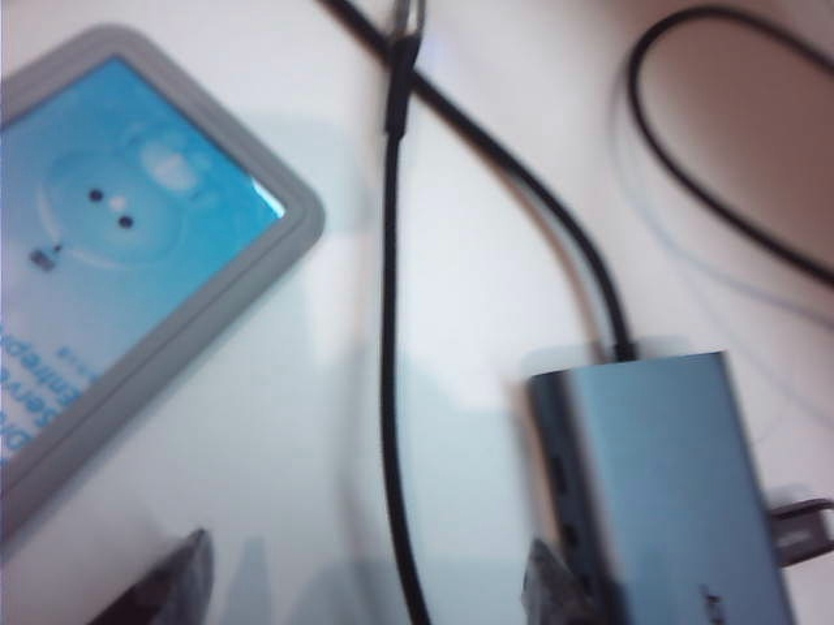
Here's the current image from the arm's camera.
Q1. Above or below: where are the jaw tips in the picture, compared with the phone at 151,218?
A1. Below

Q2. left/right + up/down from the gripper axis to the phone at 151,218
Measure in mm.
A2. Left: 50 mm, then up: 32 mm

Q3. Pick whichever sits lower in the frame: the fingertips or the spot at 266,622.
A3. The spot at 266,622

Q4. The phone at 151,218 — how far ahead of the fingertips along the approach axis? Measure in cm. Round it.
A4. Approximately 6 cm

